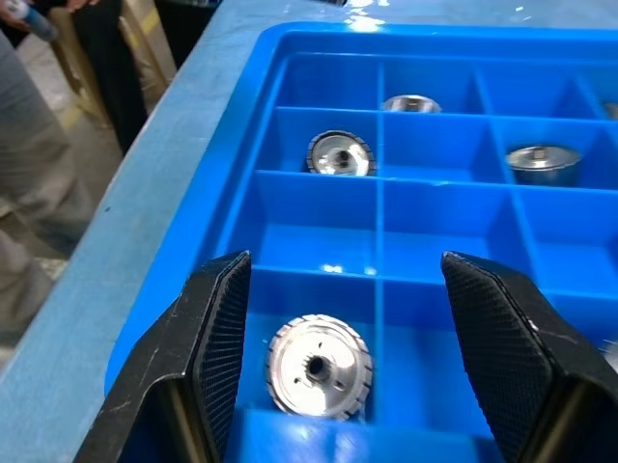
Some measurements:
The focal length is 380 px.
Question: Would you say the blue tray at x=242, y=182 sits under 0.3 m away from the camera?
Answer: Yes

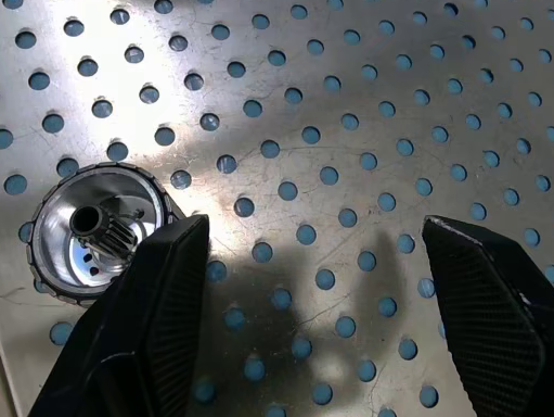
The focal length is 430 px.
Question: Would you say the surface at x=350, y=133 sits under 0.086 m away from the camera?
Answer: No

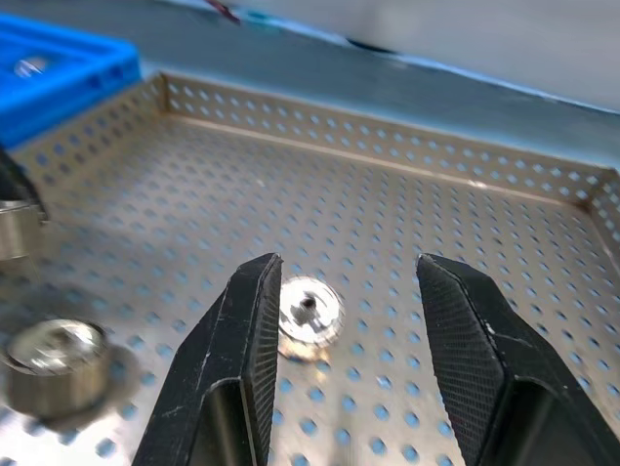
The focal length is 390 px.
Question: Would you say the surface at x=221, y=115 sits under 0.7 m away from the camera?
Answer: Yes

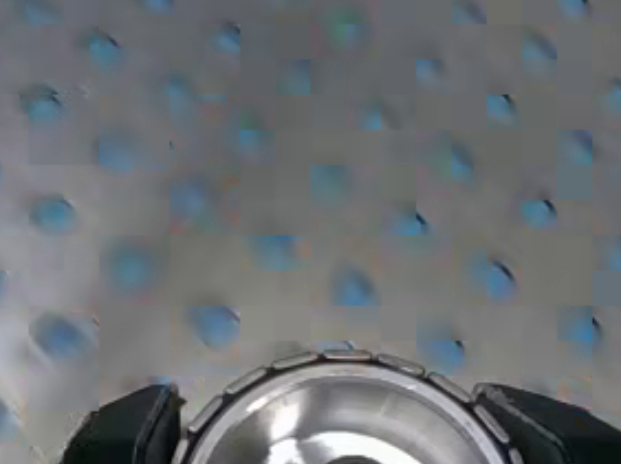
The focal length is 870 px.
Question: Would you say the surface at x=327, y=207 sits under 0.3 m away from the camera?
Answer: Yes

